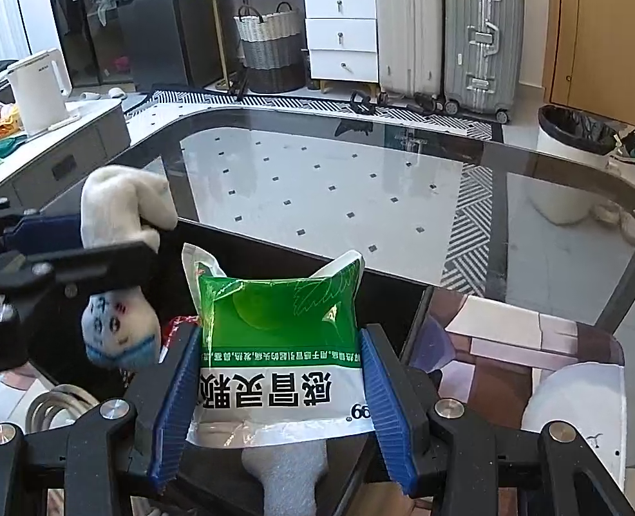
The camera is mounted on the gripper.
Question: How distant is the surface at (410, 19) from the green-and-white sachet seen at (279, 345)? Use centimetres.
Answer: 193.6 centimetres

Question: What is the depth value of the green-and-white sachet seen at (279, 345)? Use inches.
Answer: 4.1 inches

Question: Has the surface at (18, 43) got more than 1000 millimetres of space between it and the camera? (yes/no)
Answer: yes

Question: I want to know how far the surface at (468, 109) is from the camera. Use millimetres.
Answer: 1800 millimetres

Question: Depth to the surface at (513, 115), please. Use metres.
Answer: 1.822 metres

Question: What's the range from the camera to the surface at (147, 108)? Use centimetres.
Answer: 214.3 centimetres

